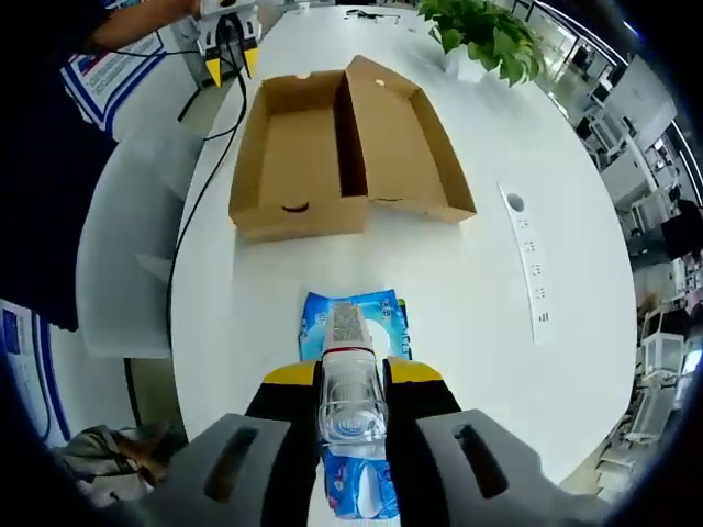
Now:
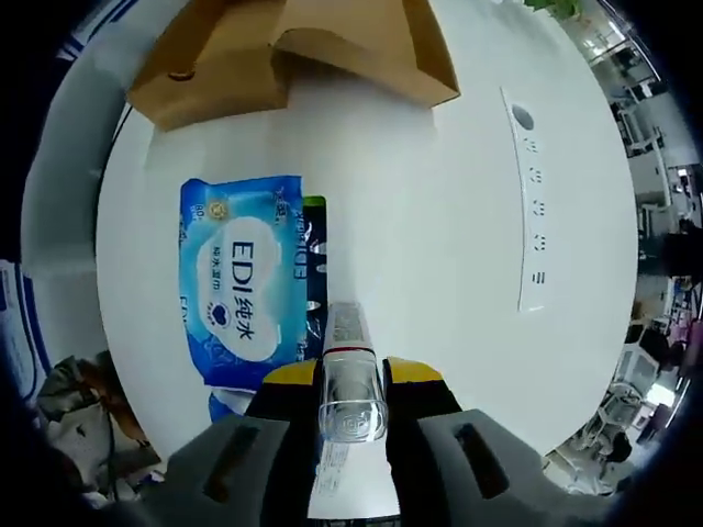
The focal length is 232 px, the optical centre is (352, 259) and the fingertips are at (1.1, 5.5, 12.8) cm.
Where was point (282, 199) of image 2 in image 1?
[388, 306]
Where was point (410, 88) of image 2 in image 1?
[445, 215]
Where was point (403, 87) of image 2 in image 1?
[444, 216]
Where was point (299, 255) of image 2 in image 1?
[404, 339]
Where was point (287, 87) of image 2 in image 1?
[365, 218]
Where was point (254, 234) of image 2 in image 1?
[372, 330]
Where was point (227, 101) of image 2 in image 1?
[322, 229]
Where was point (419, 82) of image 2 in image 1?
[450, 212]
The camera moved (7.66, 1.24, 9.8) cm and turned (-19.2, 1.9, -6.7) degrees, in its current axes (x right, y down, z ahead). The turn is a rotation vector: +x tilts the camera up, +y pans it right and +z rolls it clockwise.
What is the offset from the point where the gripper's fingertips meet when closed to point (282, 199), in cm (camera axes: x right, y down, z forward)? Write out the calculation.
Match in image 1: (388, 306)
Lens distortion: small
Corrected for the turn = (388, 306) rotated by (19.2, -1.9, 6.7) degrees = (379, 231)
Disparity in x = 379 - 282 = 97 px
Pixels from centre = 379 - 352 = 27 px
Depth = (focal length * move right - pixels from centre * move ahead) / disparity = (232 * 7.66 - 27 * 9.8) / 97 = (1777.12 - 264.6) / 97 = 1512.52 / 97 = 15.6 cm
Right of the camera: about -5.0 cm
Down from the camera: about -4.3 cm
From the fingertips = (right, down, depth) - fingertips = (-5.0, -4.3, 15.6) - (1.1, 5.5, 12.8) = (-6.1, -9.8, 2.8) cm
Would the fingertips close on that exact spot? no
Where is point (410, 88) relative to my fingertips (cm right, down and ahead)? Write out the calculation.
Match in image 1: (445, 215)
Lens distortion: too large to triangulate
Depth: about 15.0 cm
Right of the camera: about 4.9 cm
Down from the camera: about -14.2 cm
From the fingertips = (right, down, depth) - fingertips = (4.9, -14.2, 15.0) - (1.1, 5.5, 12.8) = (3.8, -19.7, 2.2) cm
Would the fingertips close on that exact spot? no
